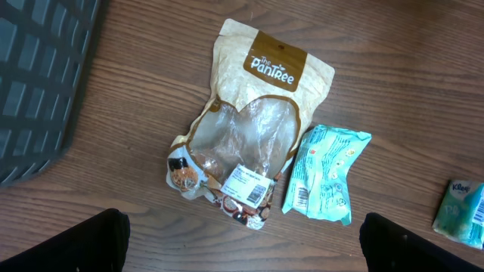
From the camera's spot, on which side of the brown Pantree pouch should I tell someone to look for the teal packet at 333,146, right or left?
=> Right
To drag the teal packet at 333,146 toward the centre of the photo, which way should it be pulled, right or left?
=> Left
